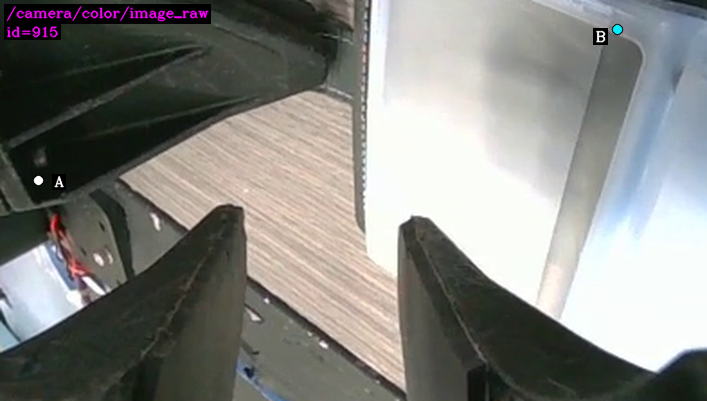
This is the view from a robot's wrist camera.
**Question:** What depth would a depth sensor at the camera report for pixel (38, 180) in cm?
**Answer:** The depth is 17.1 cm.

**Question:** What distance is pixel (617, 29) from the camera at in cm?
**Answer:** About 13.1 cm from the camera.

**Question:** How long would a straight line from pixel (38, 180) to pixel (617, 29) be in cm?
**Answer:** About 12.4 cm.

